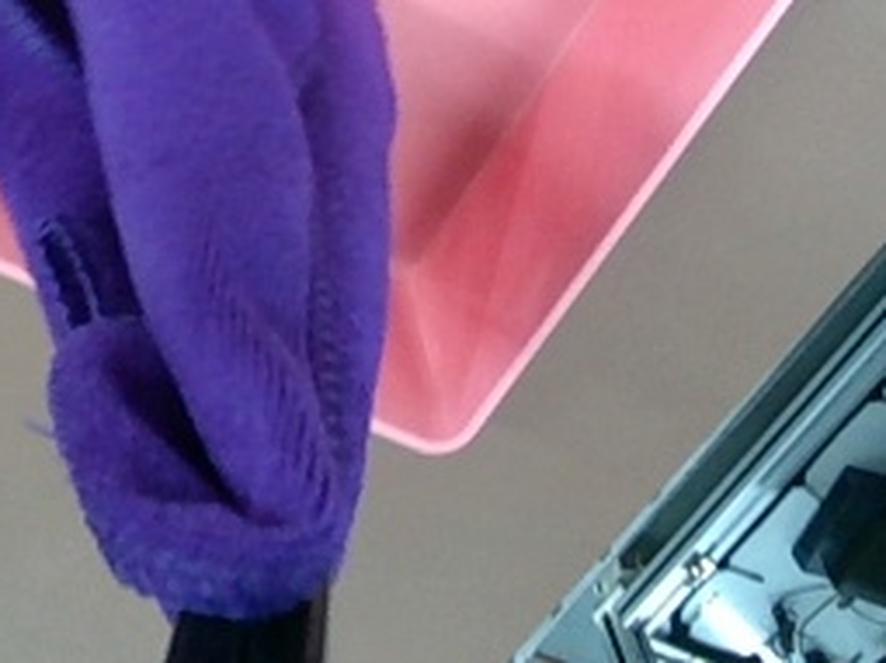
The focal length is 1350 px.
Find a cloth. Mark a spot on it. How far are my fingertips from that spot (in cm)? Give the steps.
Where the fingertips would meet: at (267, 633), depth ≈ 16.4 cm
Cloth: at (182, 53), depth ≈ 15.8 cm
Ahead = object depth - fingertip depth = 15.8 - 16.4 = -0.6 cm
Right of the fingertips ≈ -1.0 cm
Down from the fingertips ≈ -7.0 cm
Total distance = √(ahead² + right² + down²) = √((-0.6)² + (-1.0)² + (-7.0)²) = 7.1 cm
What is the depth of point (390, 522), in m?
0.615
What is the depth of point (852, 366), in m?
1.456
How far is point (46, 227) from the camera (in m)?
0.171
